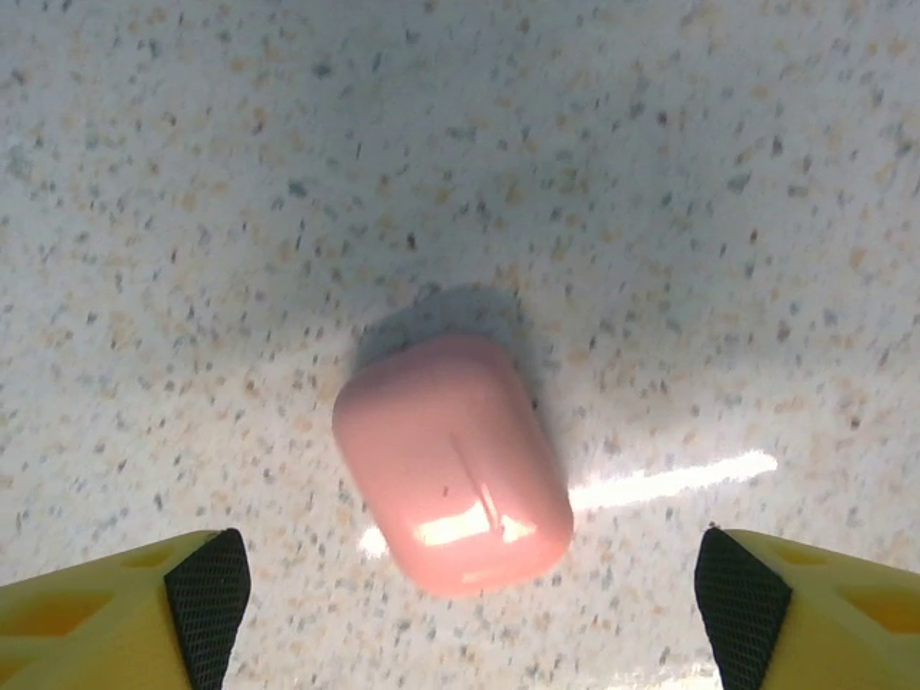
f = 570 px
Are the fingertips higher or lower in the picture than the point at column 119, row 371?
lower
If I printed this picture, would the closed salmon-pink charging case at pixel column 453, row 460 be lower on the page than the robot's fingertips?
no
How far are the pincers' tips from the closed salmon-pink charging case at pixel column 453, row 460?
0.030 meters
